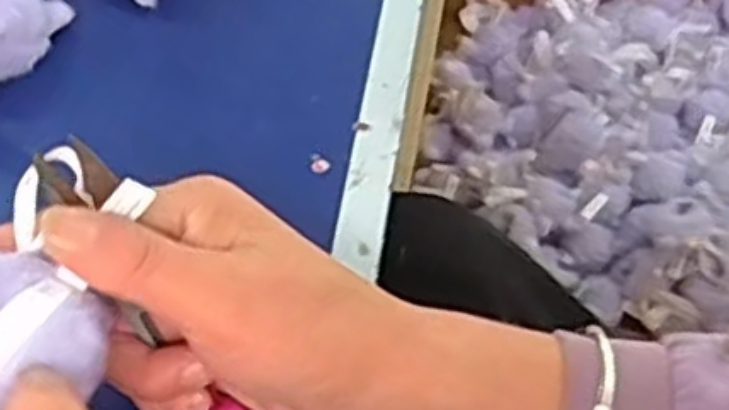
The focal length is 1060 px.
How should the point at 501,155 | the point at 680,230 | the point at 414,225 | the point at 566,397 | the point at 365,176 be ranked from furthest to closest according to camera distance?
the point at 501,155 → the point at 680,230 → the point at 414,225 → the point at 365,176 → the point at 566,397

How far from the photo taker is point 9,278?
0.304 meters

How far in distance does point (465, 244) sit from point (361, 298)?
7.03 inches

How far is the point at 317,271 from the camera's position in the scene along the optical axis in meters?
0.334

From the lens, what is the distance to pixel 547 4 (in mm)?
1244

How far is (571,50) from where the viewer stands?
45.65 inches

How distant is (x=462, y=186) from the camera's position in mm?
1114

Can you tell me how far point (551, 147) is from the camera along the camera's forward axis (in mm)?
1105

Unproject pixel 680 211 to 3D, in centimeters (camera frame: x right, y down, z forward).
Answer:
(29.4, 0.6, 104.2)

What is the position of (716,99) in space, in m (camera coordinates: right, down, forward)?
(0.358, -0.109, 1.145)

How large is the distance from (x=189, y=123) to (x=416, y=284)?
128mm

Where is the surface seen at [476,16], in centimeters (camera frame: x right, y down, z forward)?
(12.8, -22.0, 126.2)

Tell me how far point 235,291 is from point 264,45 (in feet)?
0.722

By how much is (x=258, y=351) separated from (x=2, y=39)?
21.9 cm

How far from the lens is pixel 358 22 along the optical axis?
52.2 centimetres

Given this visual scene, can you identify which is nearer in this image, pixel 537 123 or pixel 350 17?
pixel 350 17

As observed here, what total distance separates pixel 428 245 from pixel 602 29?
76.3 centimetres

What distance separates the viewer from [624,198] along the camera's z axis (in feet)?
3.563

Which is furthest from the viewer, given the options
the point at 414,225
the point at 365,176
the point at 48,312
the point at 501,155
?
the point at 501,155

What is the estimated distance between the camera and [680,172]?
109.5 cm

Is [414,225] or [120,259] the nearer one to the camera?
[120,259]

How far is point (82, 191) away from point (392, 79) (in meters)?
0.213

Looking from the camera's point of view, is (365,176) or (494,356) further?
(365,176)
